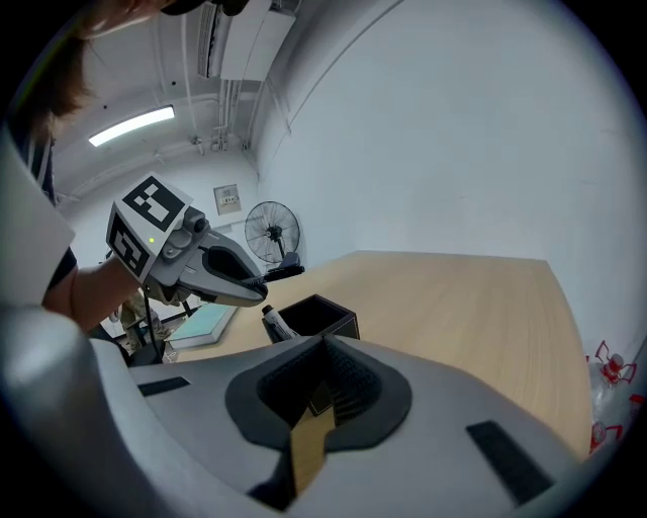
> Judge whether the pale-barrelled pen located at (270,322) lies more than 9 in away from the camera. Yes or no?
no
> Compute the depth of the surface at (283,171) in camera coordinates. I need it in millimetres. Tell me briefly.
From the viewpoint of this photo, the surface at (283,171) is 1693 mm away.
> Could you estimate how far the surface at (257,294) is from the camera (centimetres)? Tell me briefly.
The estimated depth of the surface at (257,294) from the camera is 17.7 cm.
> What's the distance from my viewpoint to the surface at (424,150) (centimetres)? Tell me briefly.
The surface at (424,150) lies at roughly 50.5 cm from the camera.
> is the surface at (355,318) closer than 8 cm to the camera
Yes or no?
no
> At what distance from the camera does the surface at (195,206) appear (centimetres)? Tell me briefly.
Looking through the camera, the surface at (195,206) is about 223.2 cm away.
